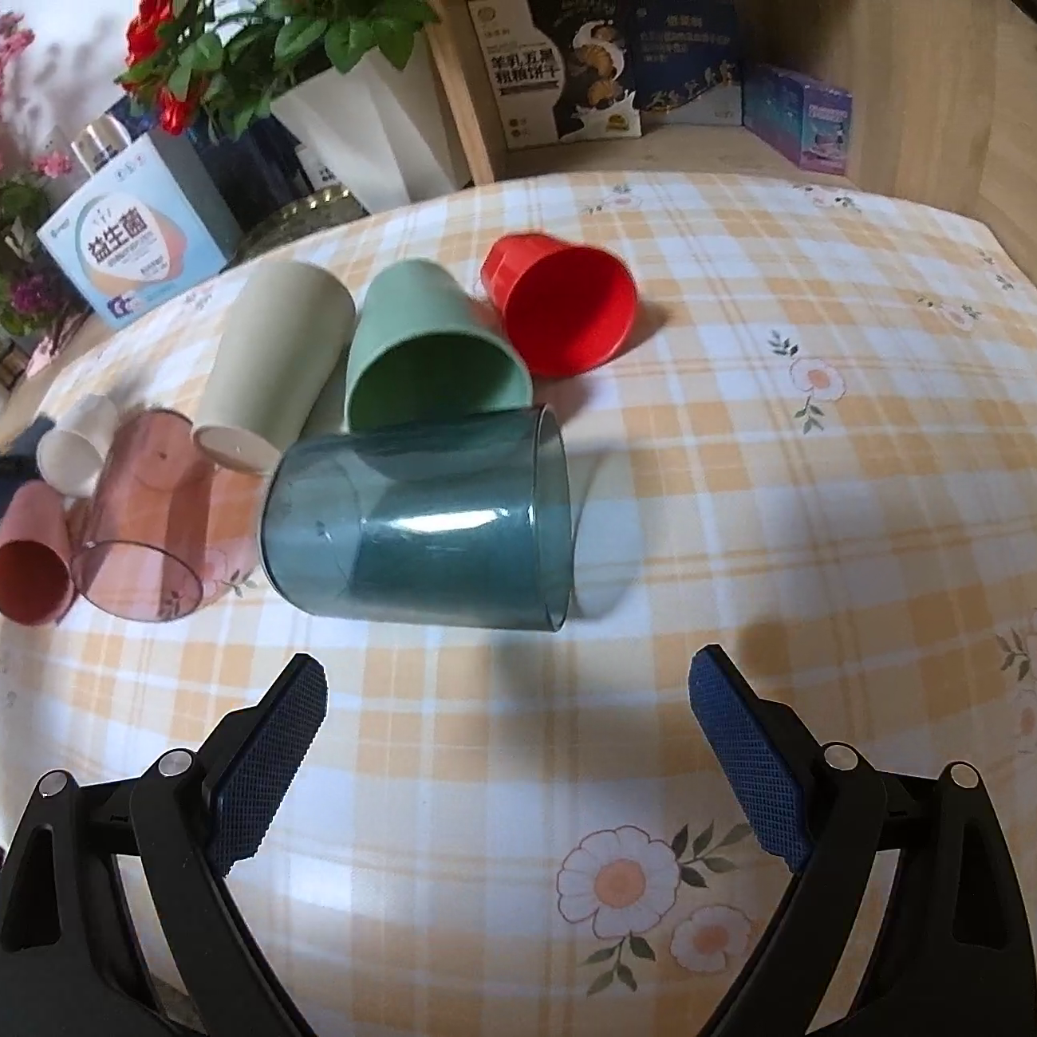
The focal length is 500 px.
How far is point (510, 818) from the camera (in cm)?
14.4
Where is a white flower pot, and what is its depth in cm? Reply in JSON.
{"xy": [376, 124], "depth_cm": 31.7}
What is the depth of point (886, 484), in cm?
16.8
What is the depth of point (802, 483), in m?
0.179
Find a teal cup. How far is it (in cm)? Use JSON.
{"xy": [447, 523], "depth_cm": 12.8}
